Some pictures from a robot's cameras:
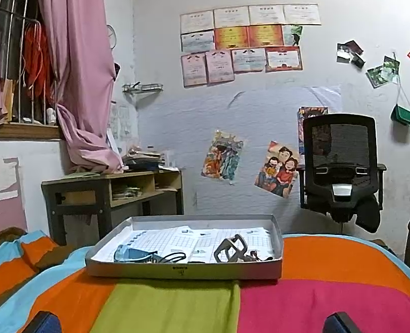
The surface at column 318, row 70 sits 2.2 m from the camera.
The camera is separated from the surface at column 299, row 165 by 2.3 m.
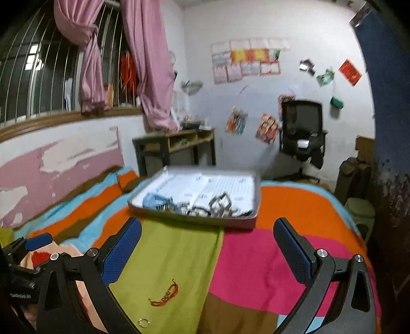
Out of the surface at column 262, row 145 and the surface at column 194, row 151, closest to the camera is the surface at column 262, row 145.
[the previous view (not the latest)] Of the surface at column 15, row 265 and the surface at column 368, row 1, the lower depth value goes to the surface at column 15, row 265.
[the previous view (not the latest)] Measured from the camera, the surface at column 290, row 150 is 2.3 m away.
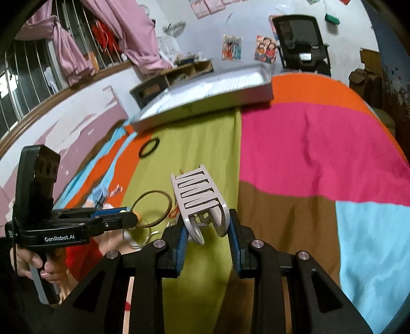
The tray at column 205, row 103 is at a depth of 0.3 m.
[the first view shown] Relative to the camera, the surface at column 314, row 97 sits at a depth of 2.3 m.
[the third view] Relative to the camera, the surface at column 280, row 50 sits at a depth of 1.1 m.
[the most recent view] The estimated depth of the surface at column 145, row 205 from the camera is 0.2 m.
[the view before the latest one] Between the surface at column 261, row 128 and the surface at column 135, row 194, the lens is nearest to the surface at column 135, row 194.
